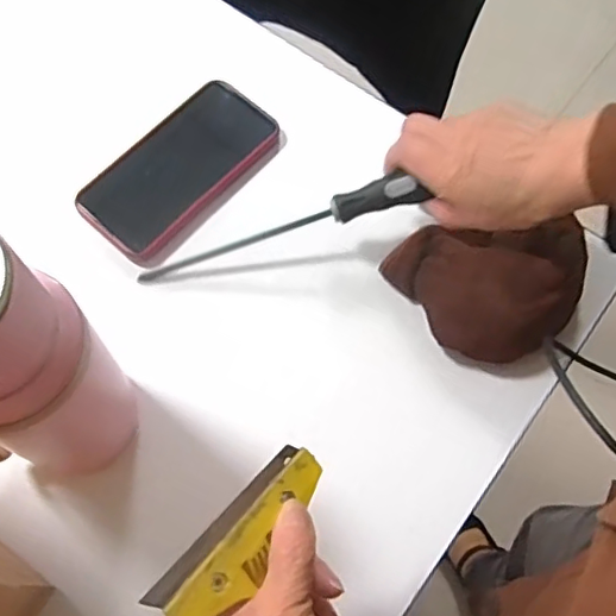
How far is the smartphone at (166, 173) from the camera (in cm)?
51.7
